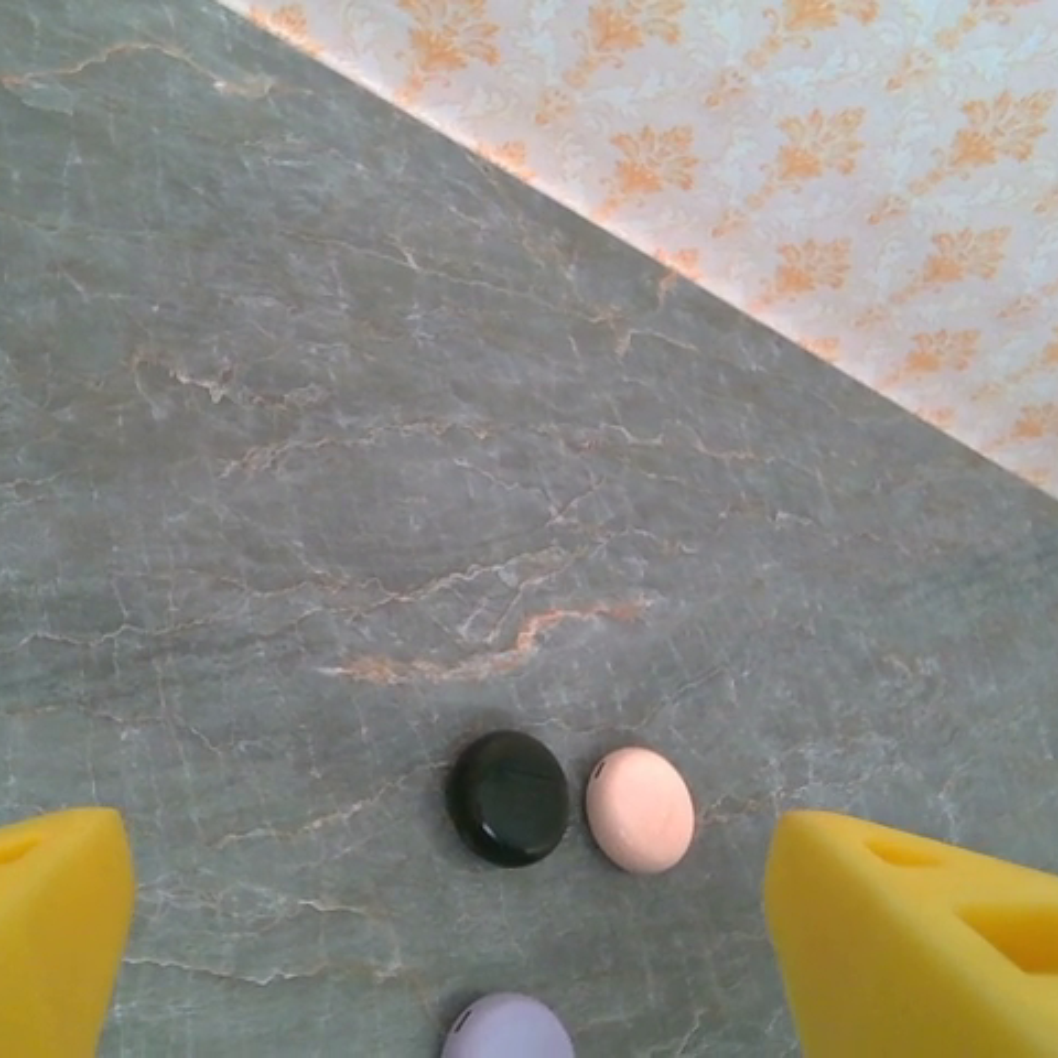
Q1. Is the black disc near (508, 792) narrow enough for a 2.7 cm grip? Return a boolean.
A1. False

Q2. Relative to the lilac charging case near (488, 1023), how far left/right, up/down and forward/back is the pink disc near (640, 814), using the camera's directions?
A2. Right 6 cm, up 5 cm, forward 6 cm

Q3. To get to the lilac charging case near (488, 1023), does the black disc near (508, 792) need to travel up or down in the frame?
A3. Down

